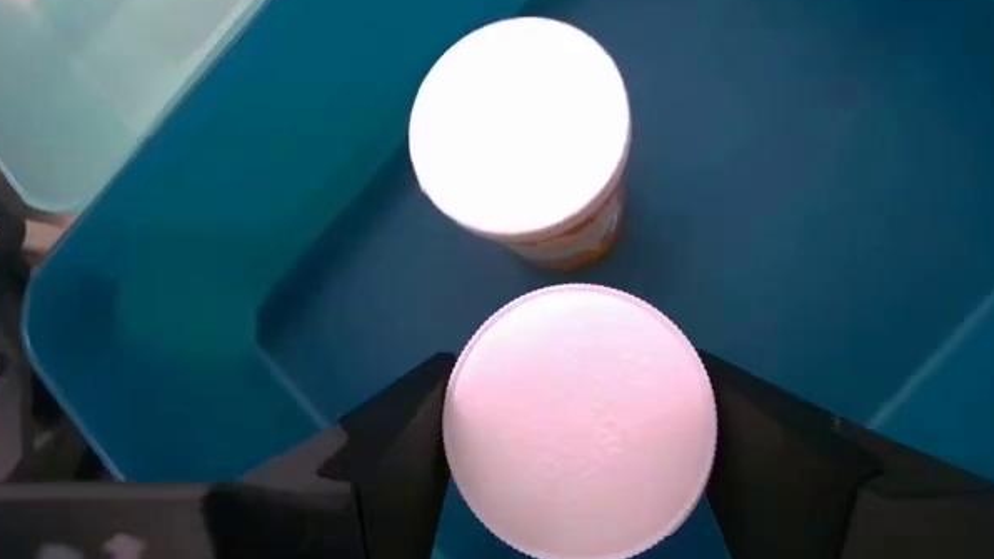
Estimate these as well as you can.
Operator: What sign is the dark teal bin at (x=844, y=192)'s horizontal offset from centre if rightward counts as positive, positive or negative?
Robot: positive
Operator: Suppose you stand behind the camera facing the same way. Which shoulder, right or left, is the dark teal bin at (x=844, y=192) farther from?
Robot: left
